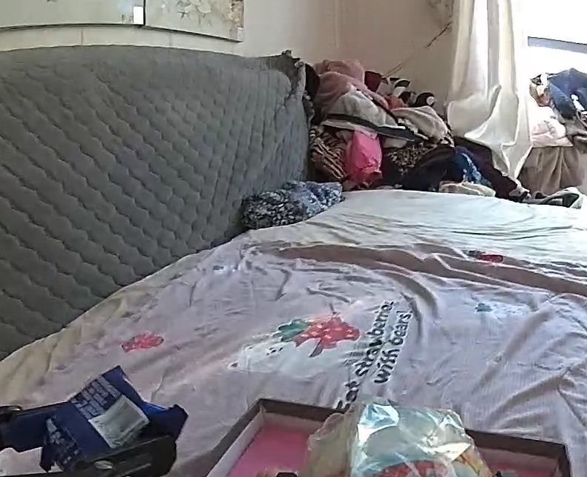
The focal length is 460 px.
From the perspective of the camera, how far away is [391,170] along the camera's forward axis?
1869 mm

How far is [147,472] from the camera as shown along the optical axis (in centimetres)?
16.6

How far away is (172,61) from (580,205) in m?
1.913

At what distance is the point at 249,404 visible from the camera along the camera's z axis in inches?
18.79

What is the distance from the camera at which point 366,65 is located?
8.702 ft

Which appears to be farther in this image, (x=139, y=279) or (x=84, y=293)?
(x=139, y=279)

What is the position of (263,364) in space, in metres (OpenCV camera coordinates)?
(-0.040, 0.154, 0.553)

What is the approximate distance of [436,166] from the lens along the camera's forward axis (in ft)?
6.131

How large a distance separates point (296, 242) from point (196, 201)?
0.368 meters

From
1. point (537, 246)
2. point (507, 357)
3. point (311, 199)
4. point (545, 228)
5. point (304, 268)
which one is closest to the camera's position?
point (507, 357)

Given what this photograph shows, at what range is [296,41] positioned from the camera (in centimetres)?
222.6

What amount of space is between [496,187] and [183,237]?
154.3 cm

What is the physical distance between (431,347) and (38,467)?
49.8cm

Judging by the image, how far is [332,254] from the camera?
922mm

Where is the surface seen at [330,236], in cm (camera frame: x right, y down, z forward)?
(9.2, -0.5, 114.3)

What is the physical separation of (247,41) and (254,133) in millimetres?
630

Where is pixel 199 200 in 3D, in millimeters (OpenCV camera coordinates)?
(-262, -114, 1264)

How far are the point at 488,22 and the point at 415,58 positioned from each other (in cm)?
47.9

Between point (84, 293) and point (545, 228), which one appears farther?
point (545, 228)

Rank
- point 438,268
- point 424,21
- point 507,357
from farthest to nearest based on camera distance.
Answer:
point 424,21
point 438,268
point 507,357

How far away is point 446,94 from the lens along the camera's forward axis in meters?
2.431

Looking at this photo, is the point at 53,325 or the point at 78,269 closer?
the point at 53,325

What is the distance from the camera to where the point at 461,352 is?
1.715ft
